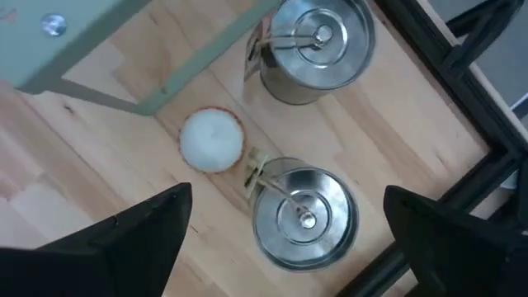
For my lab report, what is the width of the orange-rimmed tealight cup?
0.056 m

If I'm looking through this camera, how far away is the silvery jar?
0.190 m

